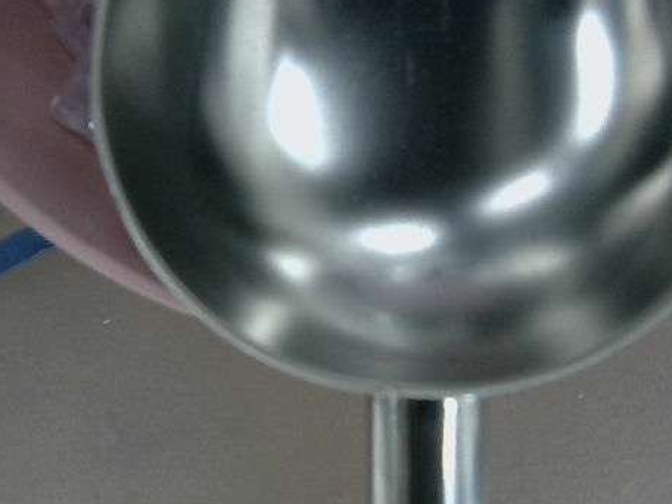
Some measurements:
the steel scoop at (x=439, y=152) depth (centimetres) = 11.4
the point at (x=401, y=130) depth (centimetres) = 11.2
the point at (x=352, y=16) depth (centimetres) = 10.5
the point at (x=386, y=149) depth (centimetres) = 11.3
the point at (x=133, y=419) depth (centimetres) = 24.2
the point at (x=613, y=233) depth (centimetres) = 11.4
